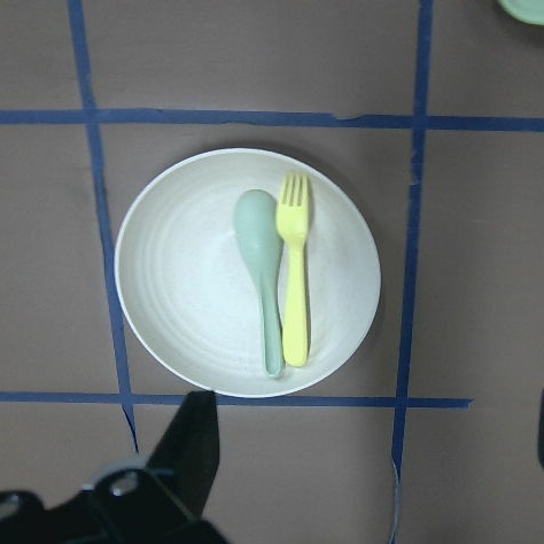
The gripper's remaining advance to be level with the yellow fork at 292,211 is 24.8 cm.
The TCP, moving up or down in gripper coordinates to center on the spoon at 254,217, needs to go 2.9 cm up.
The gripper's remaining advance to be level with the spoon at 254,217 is 25.5 cm.
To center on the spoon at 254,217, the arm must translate left.
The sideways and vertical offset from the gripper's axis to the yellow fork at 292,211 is 5.2 cm to the left and 3.4 cm up.
